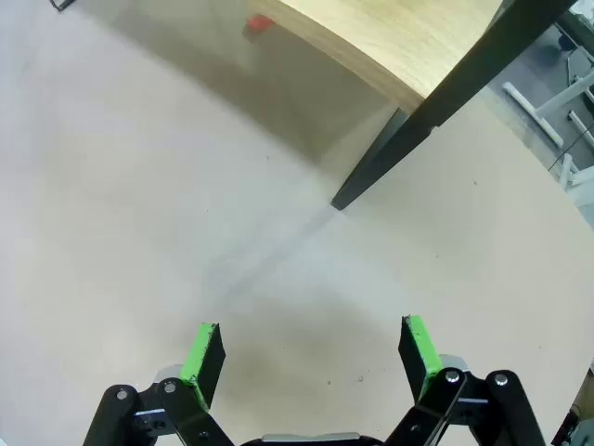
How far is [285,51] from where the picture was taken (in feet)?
0.933

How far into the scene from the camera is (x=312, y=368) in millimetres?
247

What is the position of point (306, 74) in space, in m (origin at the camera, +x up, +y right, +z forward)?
(0.145, 0.009, 0.283)

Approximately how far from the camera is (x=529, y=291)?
284 mm

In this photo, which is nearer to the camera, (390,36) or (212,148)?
(390,36)

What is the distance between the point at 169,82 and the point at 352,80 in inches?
6.64

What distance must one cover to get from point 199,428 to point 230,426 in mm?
187

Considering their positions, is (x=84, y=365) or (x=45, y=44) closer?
(x=84, y=365)

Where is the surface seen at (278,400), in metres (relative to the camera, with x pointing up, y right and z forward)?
(-0.131, -0.014, 0.240)

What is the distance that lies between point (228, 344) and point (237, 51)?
257 millimetres

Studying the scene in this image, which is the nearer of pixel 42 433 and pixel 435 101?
pixel 435 101

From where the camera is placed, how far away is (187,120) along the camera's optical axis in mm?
263

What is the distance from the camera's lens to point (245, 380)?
239 mm

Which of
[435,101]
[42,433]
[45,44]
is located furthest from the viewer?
[45,44]

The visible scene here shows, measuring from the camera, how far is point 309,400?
0.797 feet

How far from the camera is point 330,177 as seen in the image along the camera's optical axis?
271 mm

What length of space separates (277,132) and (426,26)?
0.564 ft

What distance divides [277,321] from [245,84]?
0.203 metres

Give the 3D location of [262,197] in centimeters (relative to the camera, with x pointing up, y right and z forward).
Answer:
(2.8, -2.7, 26.1)

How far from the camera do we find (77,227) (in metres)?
0.238

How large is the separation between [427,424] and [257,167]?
0.226m

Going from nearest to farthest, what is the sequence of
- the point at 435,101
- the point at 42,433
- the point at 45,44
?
the point at 435,101 < the point at 42,433 < the point at 45,44

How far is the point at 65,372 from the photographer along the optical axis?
218 mm
